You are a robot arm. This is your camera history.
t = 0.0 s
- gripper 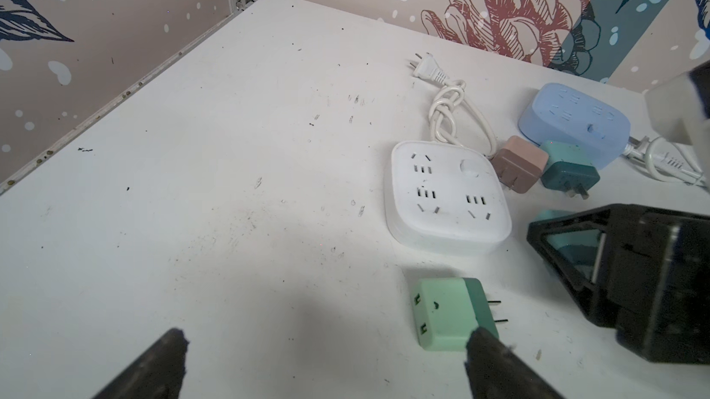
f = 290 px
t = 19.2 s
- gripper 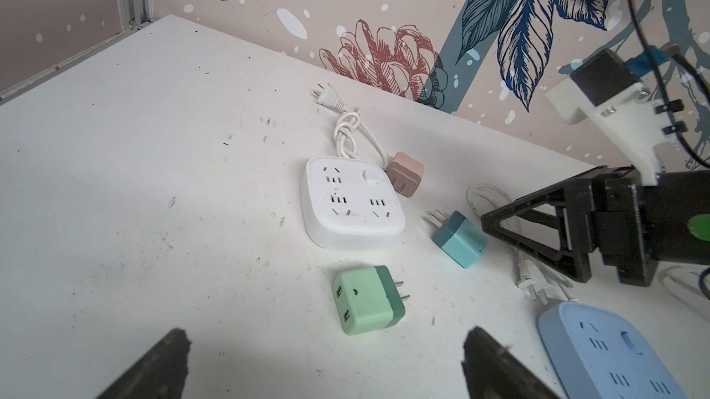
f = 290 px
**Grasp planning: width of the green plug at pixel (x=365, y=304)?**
roughly 5.1 cm

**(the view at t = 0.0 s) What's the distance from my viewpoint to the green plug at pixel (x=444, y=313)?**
I'd say 19.0 cm.

